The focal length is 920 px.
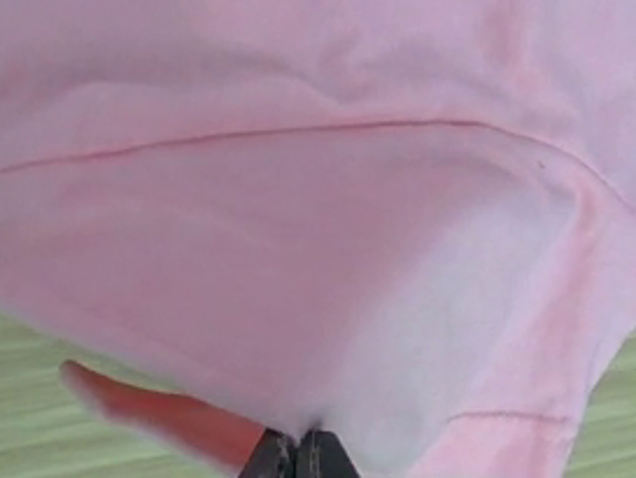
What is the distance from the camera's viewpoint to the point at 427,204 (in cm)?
23.5

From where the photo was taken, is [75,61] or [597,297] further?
[597,297]

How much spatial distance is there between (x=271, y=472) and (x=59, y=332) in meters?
0.121

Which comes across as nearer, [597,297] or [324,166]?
[324,166]

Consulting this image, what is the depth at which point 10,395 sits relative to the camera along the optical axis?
235 millimetres

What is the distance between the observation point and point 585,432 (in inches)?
11.32

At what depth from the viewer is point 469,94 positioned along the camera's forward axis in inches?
9.42

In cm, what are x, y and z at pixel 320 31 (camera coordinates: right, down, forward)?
(0.1, -4.9, 22.5)

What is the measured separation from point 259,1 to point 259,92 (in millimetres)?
21

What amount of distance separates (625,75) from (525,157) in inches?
1.38

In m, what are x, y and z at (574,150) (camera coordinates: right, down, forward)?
(0.070, -0.024, 0.252)

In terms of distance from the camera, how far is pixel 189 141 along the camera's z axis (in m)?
0.226

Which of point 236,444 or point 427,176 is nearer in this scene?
point 236,444

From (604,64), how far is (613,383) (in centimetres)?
10.0

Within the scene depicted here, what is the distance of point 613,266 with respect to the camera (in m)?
0.263

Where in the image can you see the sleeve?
(320, 287)

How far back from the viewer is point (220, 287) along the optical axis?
0.740 feet

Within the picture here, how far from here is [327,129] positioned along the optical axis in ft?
0.768
